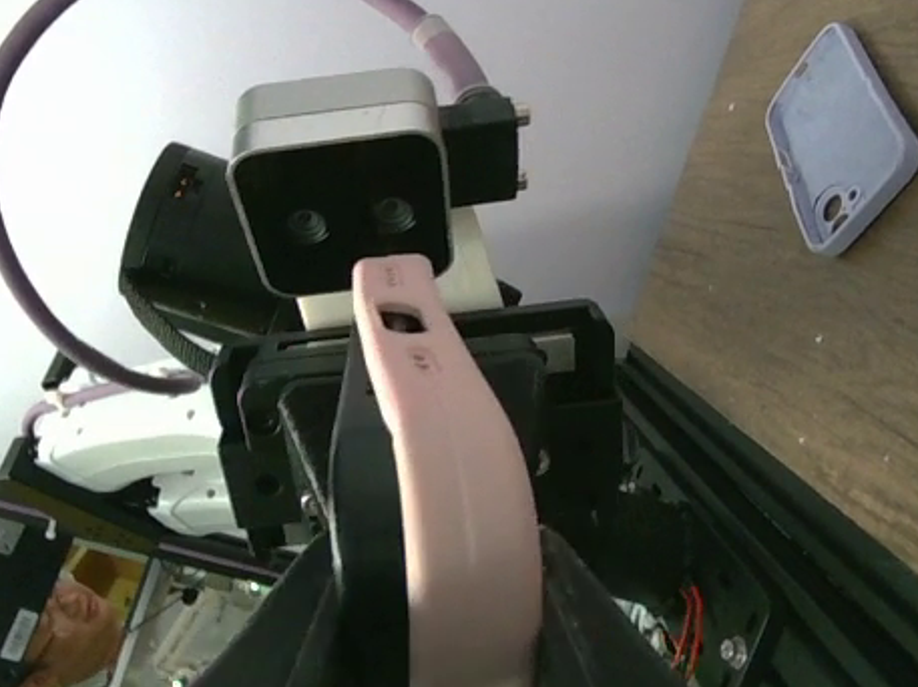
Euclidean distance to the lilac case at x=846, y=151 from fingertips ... 42.6 centimeters
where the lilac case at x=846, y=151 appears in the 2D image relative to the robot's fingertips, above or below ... above
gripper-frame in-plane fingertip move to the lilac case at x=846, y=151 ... right: 22.8 centimeters; down: 4.1 centimeters
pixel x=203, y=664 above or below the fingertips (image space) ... below
